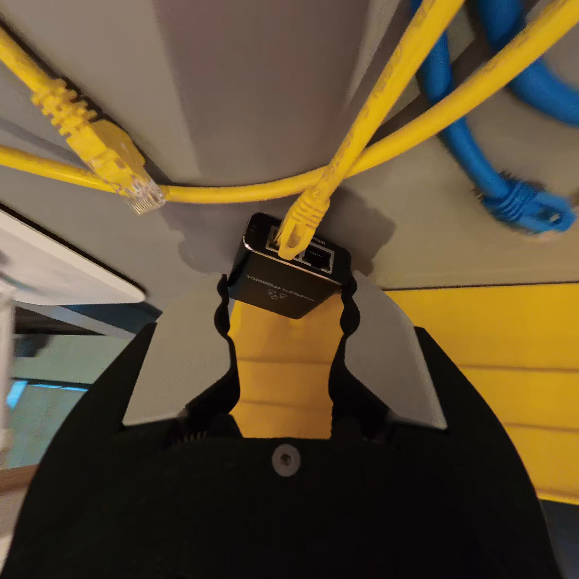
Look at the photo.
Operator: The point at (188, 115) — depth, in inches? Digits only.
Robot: 3.0
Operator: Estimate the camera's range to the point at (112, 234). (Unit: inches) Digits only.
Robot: 5.4
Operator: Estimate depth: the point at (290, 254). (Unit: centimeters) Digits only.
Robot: 10.0
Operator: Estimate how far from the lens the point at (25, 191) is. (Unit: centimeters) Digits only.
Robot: 11.2
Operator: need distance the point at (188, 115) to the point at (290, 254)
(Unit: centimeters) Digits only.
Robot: 5.7
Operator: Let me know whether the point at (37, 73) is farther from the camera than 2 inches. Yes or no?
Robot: yes
